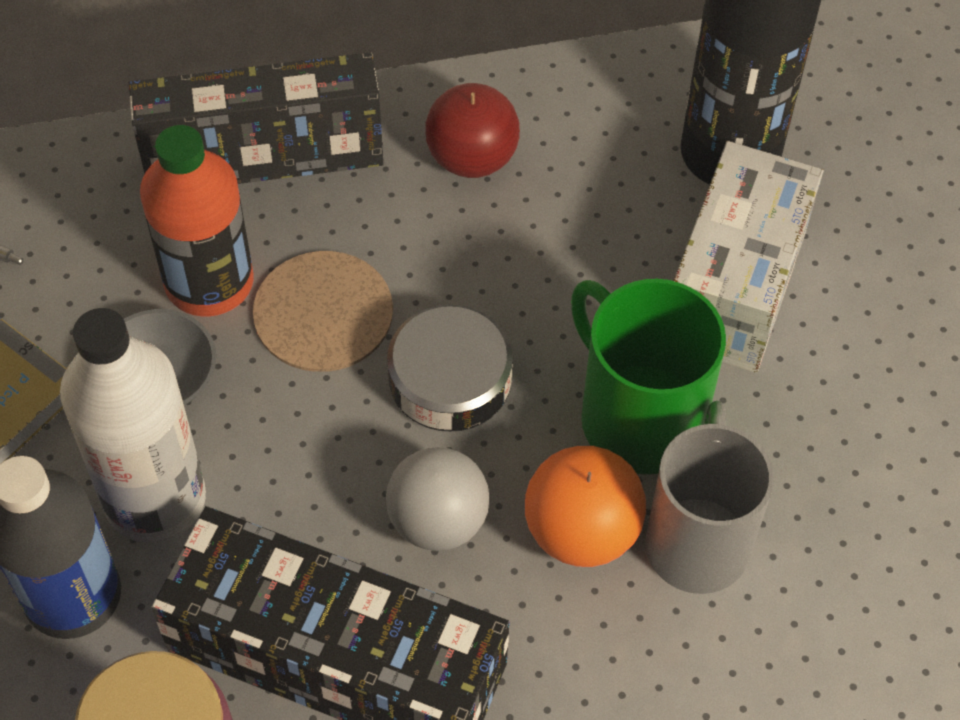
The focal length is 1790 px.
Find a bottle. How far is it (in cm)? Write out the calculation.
Location: (196, 225)
Opposite edges: (150, 231), (241, 208)
Apparent span = √((241 - 150)² + (231 - 208)²) = 94 px
Physical span ≈ 6.2 cm
Distance = focal length × physical span / apparent span = 1790 × 6.2 / 94 = 118.1 cm
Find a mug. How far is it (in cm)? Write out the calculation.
Location: (709, 489)
Opposite edges: (657, 481), (763, 516)
Apparent span = √((763 - 657)² + (516 - 481)²) = 112 px
Physical span ≈ 6.7 cm
Distance = focal length × physical span / apparent span = 1790 × 6.7 / 112 = 107.1 cm
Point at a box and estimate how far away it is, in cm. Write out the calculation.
Location: (326, 628)
Opposite edges: (169, 573), (492, 695)
Apparent span = √((492 - 169)² + (695 - 573)²) = 345 px
Physical span ≈ 20.9 cm
Distance = focal length × physical span / apparent span = 1790 × 20.9 / 345 = 108.4 cm
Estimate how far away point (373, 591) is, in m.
1.08
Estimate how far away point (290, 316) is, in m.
1.26
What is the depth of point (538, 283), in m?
1.28
